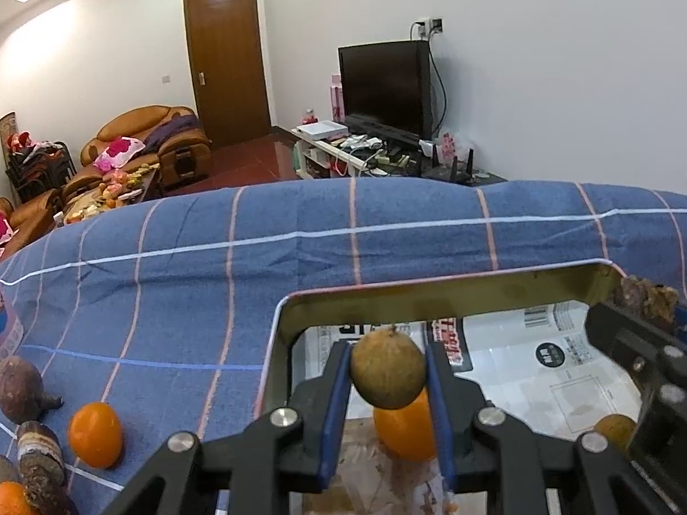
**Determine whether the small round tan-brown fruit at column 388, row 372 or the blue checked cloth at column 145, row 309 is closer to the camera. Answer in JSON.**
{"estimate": "small round tan-brown fruit"}

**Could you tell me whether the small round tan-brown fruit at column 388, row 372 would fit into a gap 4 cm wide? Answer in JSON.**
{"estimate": true}

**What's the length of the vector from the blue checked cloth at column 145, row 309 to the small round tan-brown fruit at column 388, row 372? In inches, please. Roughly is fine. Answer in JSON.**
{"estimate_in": 9}

